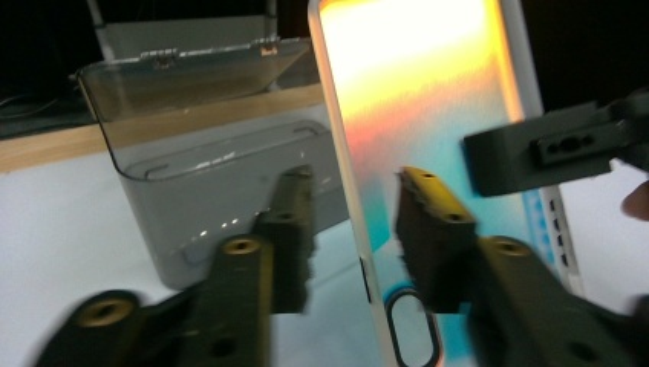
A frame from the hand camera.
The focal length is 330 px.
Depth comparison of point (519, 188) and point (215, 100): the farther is point (215, 100).
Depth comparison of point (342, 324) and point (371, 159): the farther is point (342, 324).
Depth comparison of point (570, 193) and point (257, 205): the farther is point (570, 193).
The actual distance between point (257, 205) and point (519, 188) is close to 22 centimeters.
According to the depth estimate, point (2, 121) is 139 centimeters from the camera.
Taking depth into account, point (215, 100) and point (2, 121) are 157 centimeters apart.
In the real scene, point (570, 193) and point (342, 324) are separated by 30 centimeters, point to point.
